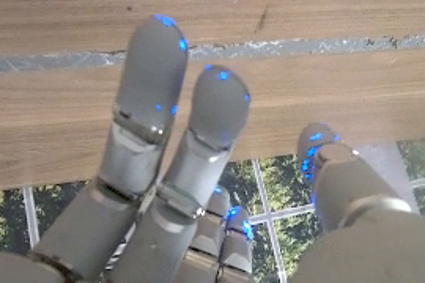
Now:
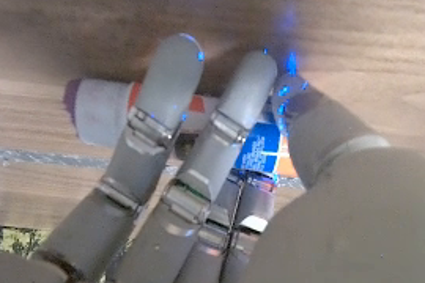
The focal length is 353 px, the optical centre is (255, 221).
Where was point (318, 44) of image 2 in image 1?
out of view
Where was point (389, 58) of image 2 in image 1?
out of view
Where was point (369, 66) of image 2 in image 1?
out of view
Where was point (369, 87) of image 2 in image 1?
out of view
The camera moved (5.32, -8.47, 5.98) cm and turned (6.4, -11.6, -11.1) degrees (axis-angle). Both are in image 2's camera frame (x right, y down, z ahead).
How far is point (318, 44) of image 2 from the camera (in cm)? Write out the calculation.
Same point in image 1: out of view, so can't triangulate
Depth by eye ≈ 10.0 cm
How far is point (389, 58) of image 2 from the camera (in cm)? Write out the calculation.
Same point in image 1: out of view, so can't triangulate
Depth by eye ≈ 10.3 cm
